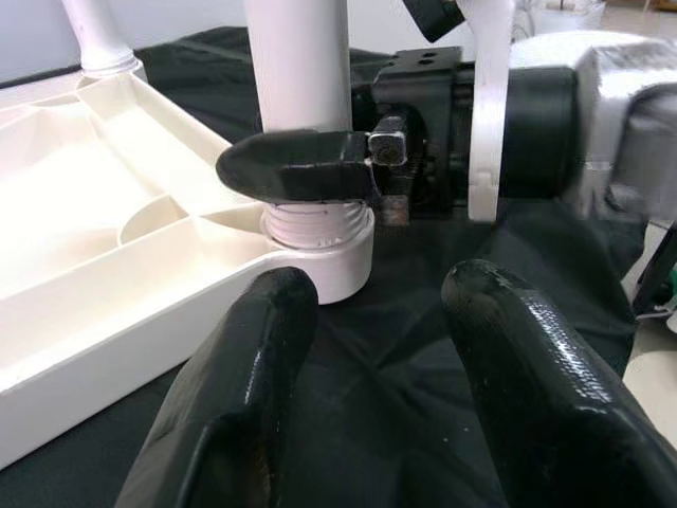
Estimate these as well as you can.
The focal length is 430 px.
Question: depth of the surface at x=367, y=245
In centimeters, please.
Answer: ~17.9cm

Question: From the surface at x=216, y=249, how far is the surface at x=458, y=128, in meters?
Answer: ~0.109m

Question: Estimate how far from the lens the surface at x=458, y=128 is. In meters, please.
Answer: ~0.130m

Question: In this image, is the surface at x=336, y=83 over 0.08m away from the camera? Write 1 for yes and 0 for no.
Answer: 1

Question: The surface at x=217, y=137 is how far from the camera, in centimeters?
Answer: ~22.1cm

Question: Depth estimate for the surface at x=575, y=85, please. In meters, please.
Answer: ~0.122m

